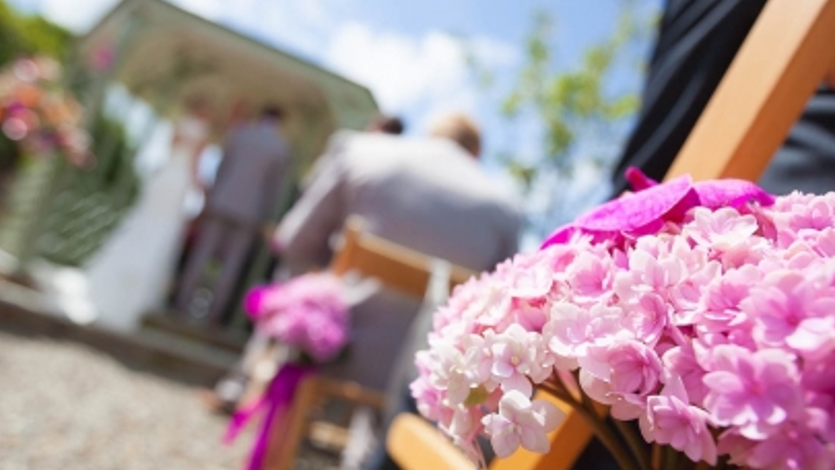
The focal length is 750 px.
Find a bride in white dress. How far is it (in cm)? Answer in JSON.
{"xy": [139, 244], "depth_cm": 472.1}
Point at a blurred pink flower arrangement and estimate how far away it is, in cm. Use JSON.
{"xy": [299, 357], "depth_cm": 175.6}
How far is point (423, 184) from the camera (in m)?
1.917
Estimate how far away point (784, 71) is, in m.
0.771
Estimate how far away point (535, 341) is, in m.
0.636
